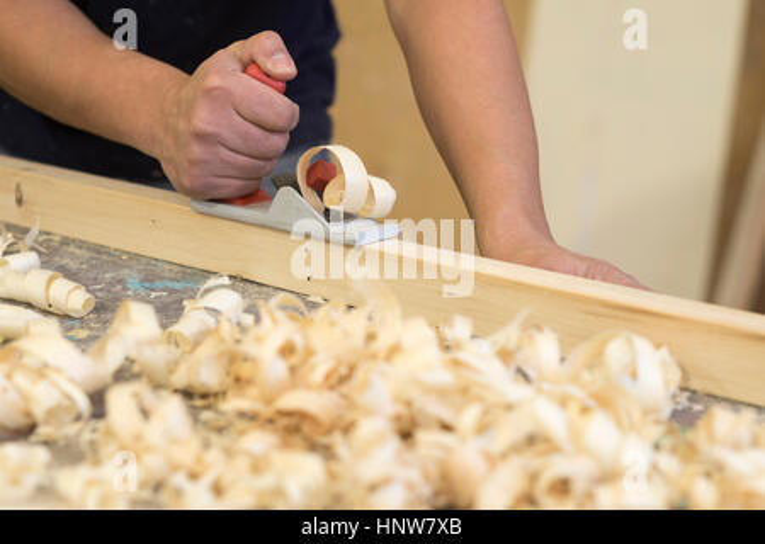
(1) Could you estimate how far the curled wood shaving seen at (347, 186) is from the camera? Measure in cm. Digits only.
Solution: 84.1
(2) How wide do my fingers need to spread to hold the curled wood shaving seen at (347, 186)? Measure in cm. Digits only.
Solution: 3.8
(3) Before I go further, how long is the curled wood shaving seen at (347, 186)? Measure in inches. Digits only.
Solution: 2.8
